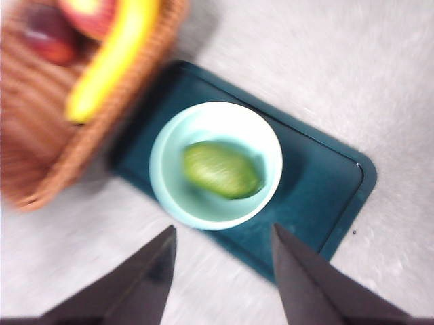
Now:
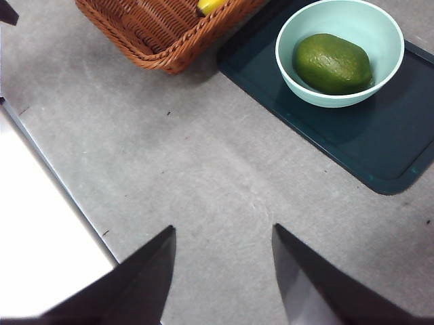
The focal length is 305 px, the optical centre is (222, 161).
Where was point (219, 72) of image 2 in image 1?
[115, 177]
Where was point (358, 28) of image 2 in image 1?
[241, 124]
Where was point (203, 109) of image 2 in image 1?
[106, 223]
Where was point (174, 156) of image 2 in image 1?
[86, 283]
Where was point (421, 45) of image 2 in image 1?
[311, 119]
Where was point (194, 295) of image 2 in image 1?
out of view
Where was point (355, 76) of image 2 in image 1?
[242, 189]
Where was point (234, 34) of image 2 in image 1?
[124, 130]
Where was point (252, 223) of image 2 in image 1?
out of view
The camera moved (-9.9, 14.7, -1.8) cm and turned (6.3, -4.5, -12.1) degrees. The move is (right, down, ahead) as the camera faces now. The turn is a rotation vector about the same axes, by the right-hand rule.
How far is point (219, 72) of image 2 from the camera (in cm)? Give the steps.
In image 1: (115, 177)
Lens distortion: small
Without the rotation = (115, 177) rotated by (-6.3, 4.5, 12.1) degrees = (136, 190)
Disparity in y = 190 − 72 = 118 px
Pixels from centre = 190 − 161 = 29 px
Depth = (focal length × move down − pixels from centre × move ahead) ÷ disparity = (305 × 14.7 − 29 × (-1.8)) ÷ 118 = (4483.5 − (-52.2)) ÷ 118 = 4535.7 ÷ 118 = 38.4 cm
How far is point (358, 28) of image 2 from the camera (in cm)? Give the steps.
In image 1: (241, 124)
Lens distortion: small
Without the rotation = (241, 124) rotated by (-6.3, 4.5, 12.1) degrees = (269, 165)
Disparity in y = 165 − 28 = 137 px
Pixels from centre = 165 − 161 = 4 px
Depth = (focal length × move down − pixels from centre × move ahead) ÷ disparity = (305 × 14.7 − 4 × (-1.8)) ÷ 137 = (4483.5 − (-7.2)) ÷ 137 = 4490.7 ÷ 137 = 32.8 cm
